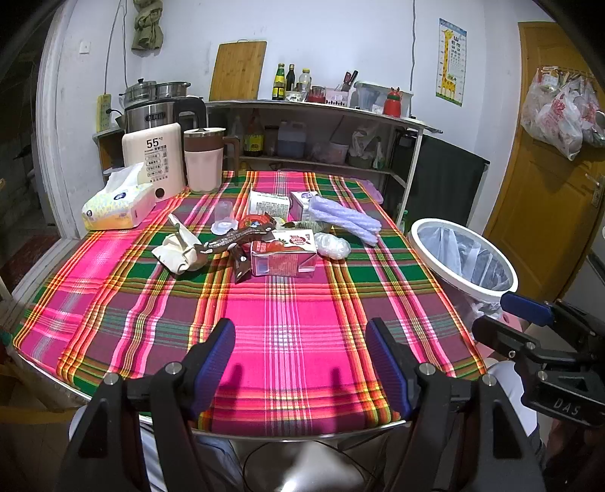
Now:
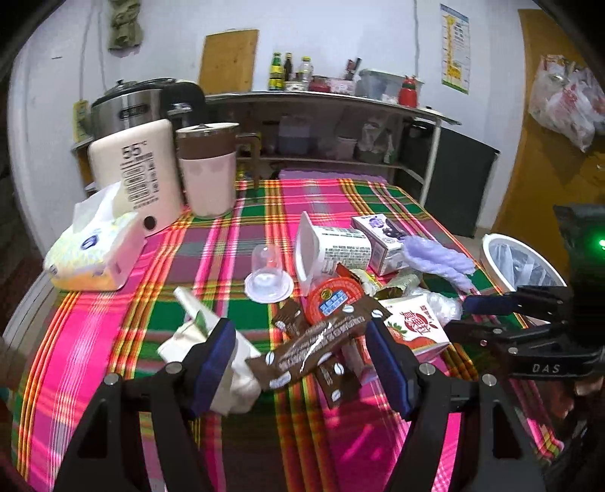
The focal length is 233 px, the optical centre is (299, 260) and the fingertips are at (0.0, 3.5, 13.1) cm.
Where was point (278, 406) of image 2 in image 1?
[207, 279]
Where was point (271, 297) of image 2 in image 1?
[224, 232]
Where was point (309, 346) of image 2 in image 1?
[226, 239]
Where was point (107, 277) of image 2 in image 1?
[128, 218]
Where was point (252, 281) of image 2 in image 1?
[216, 225]
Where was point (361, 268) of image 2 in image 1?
[281, 217]
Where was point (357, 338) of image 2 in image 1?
[255, 241]
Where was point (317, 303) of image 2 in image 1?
[241, 228]
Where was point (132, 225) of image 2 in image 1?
[149, 190]
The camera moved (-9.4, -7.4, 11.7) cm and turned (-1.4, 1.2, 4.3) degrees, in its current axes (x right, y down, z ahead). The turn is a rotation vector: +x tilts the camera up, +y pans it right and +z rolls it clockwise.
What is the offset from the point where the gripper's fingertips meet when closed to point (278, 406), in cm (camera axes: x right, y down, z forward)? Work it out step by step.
Match in image 1: (207, 279)
Lens distortion: too large to triangulate
Estimated depth ≈ 13.2 cm
Right of the camera ≈ -1.4 cm
Down from the camera ≈ 9.7 cm
Offset = (right, down, depth) - fingertips = (-1.4, 9.7, 13.2) - (0.0, 3.5, 13.1) = (-1.4, 6.2, 0.1) cm
Between the fingers? no
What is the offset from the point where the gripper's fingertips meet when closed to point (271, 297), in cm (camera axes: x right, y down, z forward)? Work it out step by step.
Match in image 1: (224, 232)
Lens distortion: small
Corrected for the turn = (224, 232) rotated by (1.4, -1.2, -4.3) degrees = (216, 232)
Shift in y = 232 - 297 = -65 px
Pixels from centre = 232 - 260 = -28 px
Depth = (focal length · move down - pixels from centre · move ahead) / shift = (233 · (-7.4) - (-28) · 11.7) / (-65) = (-1724.2 - (-327.6)) / (-65) = -1396.6 / (-65) = 21.5 cm
Right of the camera = (x - centre x) · depth / focal length = (271 - 299) · 21.5 / 233 = -2.6 cm
Down from the camera = (y - centre y) · depth / focal length = (297 - 260) · 21.5 / 233 = 3.4 cm
Offset = (right, down, depth) - fingertips = (-2.6, 3.4, 21.5) - (0.0, 3.5, 13.1) = (-2.6, -0.1, 8.4) cm
Between the fingers? no
